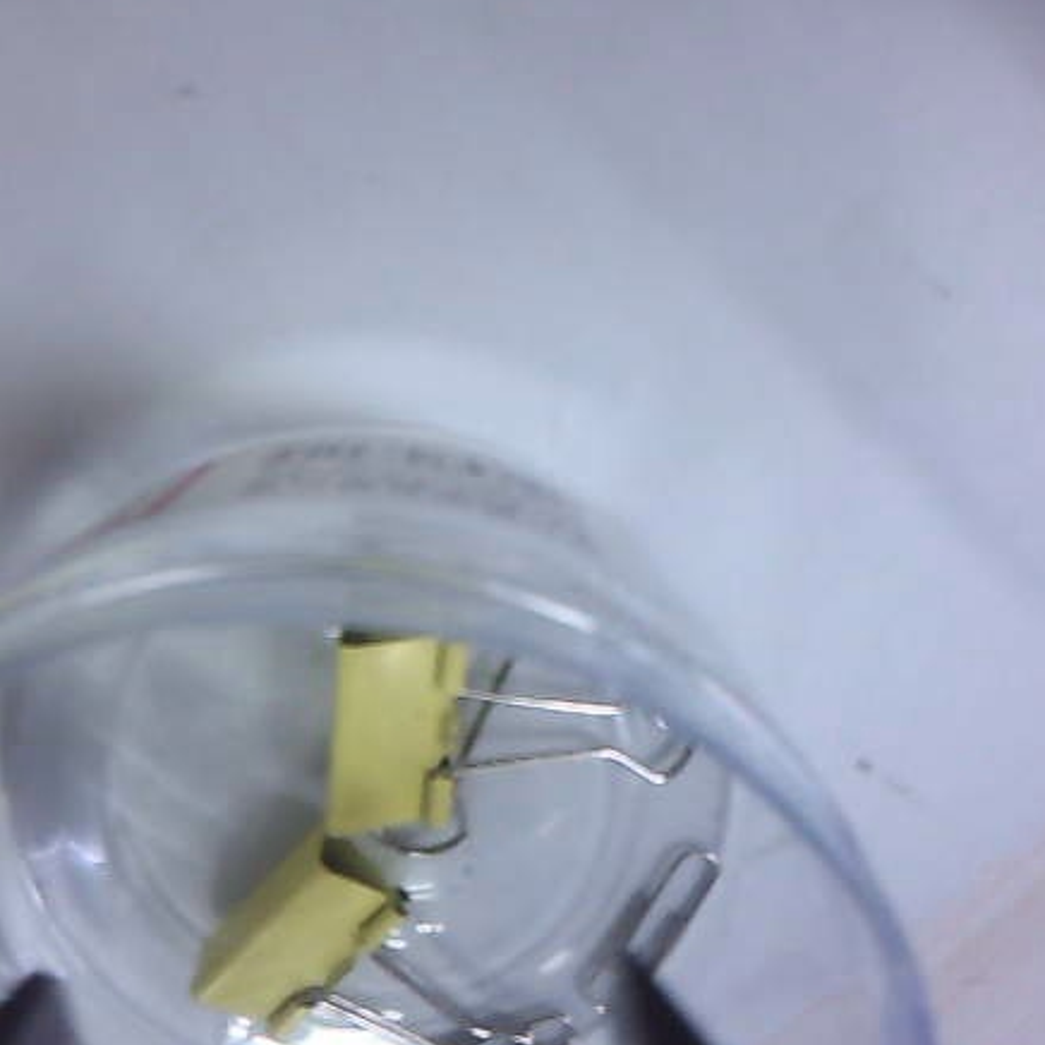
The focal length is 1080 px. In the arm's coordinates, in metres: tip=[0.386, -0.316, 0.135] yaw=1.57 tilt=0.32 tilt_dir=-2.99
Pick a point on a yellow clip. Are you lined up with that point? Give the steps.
Yellow clip: pixel (401, 684)
Going straight down, the gripper lands at: (382, 796)
Gap right in the image ≈ 0.002 m
Gap up in the image ≈ 0.015 m
Image right, in the arm's axes = (cos(yaw), sin(yaw)) = (cos(1.57), sin(1.57)) = (0.001, 1.000)
Image up, in the arm's axes = (-sin(yaw), cos(yaw)) = (-1.000, 0.001)
Move = gap right × image right + gap up × image up = 0.002 × (0.001, 1.000) + 0.015 × (-1.000, 0.001) = (-0.015, 0.002) m
New position = tip + move = (0.386, -0.316) + (-0.015, 0.002) = (0.371, -0.314) m
Distance to move = √((-0.015)² + 0.002²) = 0.015 m
Lined up (within 0.02 m)? 0.015 < 0.02, so yes
